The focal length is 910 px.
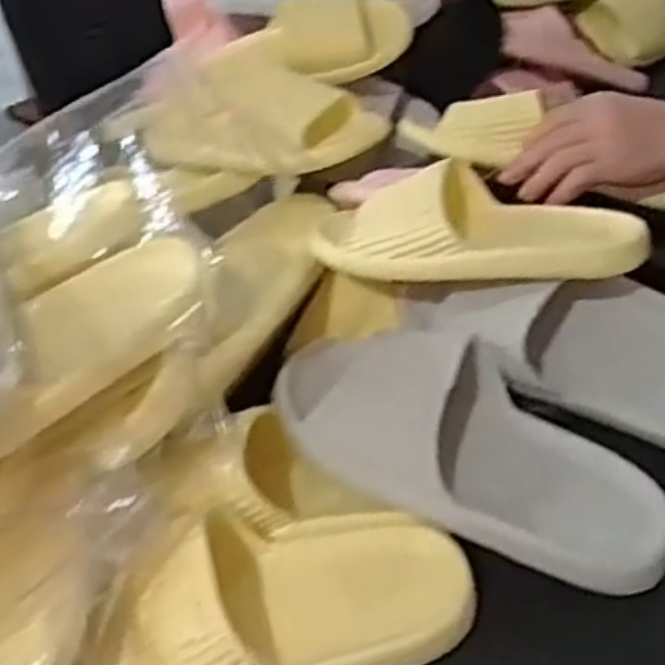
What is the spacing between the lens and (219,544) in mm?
570

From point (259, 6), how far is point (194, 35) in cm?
16.8

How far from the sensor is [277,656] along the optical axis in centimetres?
53.8

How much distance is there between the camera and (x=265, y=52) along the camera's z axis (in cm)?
82.1

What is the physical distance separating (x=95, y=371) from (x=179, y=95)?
0.397 meters

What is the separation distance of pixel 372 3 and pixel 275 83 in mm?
134

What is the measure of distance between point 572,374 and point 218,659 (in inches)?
11.71

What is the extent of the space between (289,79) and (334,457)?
0.371m

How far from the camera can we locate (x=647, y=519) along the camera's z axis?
0.562 meters

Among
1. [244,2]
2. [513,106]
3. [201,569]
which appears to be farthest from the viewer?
[244,2]

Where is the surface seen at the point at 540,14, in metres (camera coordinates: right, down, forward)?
(0.249, -0.381, 1.042)

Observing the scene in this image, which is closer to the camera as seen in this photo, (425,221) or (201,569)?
(201,569)

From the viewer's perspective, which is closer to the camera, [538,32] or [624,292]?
[624,292]

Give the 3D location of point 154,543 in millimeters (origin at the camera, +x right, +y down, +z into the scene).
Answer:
(-98, 116, 531)

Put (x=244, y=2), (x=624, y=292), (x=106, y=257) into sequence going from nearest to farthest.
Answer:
(x=106, y=257), (x=624, y=292), (x=244, y=2)

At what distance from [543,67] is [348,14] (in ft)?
1.114

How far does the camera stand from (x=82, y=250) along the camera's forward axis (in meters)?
0.601

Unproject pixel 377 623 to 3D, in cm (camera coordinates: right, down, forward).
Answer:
(2.6, 16.5, 54.5)

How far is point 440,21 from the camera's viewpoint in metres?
0.922

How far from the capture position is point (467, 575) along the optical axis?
1.800ft

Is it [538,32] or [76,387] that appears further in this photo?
[538,32]

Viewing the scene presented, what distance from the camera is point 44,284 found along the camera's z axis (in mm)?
609

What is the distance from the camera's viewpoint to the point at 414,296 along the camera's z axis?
70.4 centimetres
